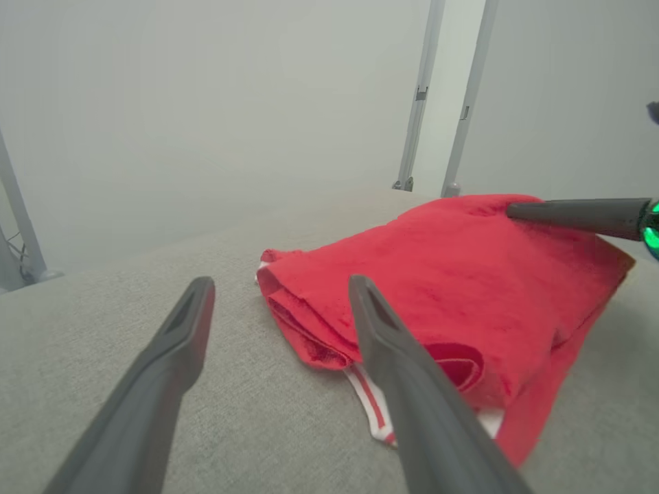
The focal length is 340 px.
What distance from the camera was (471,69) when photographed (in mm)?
982

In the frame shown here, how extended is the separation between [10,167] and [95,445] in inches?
22.73

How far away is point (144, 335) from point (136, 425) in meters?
0.188

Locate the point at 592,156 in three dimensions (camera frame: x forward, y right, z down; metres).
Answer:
(0.839, 0.602, -0.210)

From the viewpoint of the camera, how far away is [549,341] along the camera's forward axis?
0.214 meters

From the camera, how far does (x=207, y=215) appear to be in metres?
0.693

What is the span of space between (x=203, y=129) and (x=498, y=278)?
563 millimetres

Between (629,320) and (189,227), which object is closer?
(629,320)

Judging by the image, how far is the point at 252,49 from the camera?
2.037 ft

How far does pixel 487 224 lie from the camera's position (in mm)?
279

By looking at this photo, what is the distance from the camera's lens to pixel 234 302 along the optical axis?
0.256 meters

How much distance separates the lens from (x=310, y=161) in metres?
0.843

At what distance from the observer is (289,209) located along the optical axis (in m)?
0.475

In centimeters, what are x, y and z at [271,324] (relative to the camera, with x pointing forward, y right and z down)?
(23.8, -4.1, 5.5)

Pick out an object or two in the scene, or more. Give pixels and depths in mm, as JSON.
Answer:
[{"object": "garment", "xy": [452, 289], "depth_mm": 240}]

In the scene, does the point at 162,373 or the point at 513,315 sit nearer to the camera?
the point at 162,373

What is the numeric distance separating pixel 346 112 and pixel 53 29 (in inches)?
24.65

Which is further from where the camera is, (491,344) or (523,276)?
(523,276)
